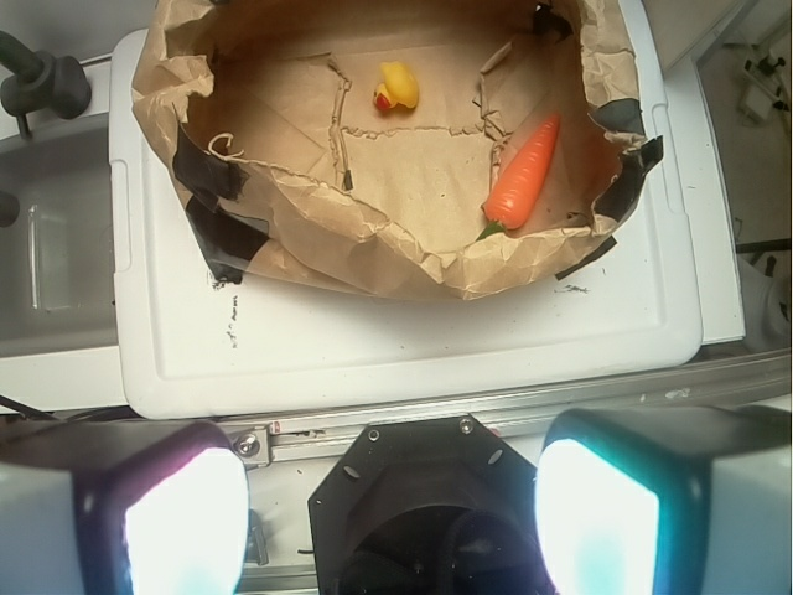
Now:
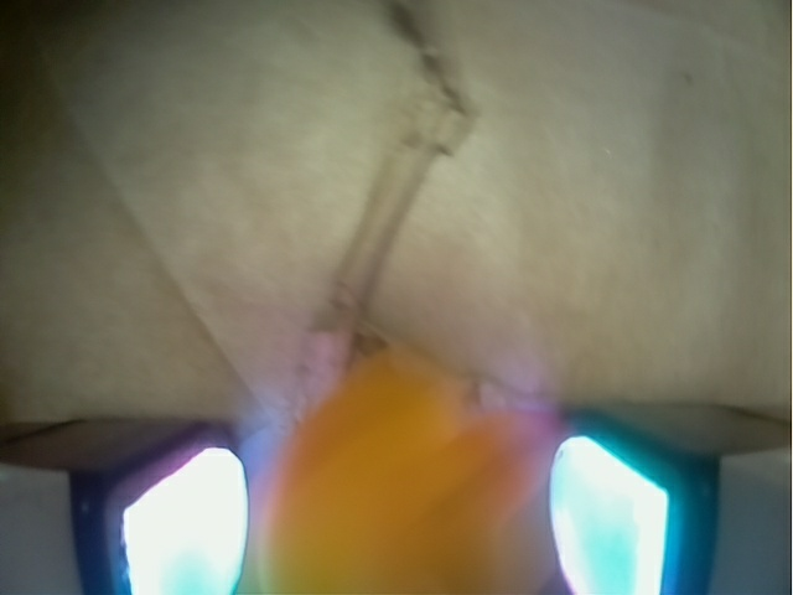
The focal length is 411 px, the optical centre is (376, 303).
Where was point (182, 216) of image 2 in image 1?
[296, 98]
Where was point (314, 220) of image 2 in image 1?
[327, 91]
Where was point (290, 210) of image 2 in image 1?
[321, 90]
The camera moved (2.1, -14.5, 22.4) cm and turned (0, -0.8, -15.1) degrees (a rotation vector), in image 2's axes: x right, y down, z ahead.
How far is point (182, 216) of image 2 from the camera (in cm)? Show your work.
Same point in image 1: (296, 98)
Lens distortion: small
Corrected for the turn = (296, 98) rotated by (0, 0.8, 15.1) degrees = (358, 85)
Disparity in x = 358 - 182 = 176 px
Pixels from centre = 358 - 376 = -18 px
Depth = (focal length · move right - pixels from centre · move ahead) / disparity = (411 · 2.1 - (-18) · 22.4) / 176 = (863.1 - (-403.2)) / 176 = 1266.3 / 176 = 7.2 cm
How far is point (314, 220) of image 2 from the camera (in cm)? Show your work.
Same point in image 1: (327, 91)
Lens distortion: small
Corrected for the turn = (327, 91) rotated by (0, 0.8, 15.1) degrees = (390, 86)
Disparity in y = 86 - 220 = -134 px
Pixels from centre = 86 - 303 = -217 px
Depth = (focal length · move down - pixels from centre · move ahead) / disparity = (411 · (-14.5) - (-217) · 22.4) / (-134) = (-5959.5 - (-4860.8)) / (-134) = -1098.7 / (-134) = 8.2 cm
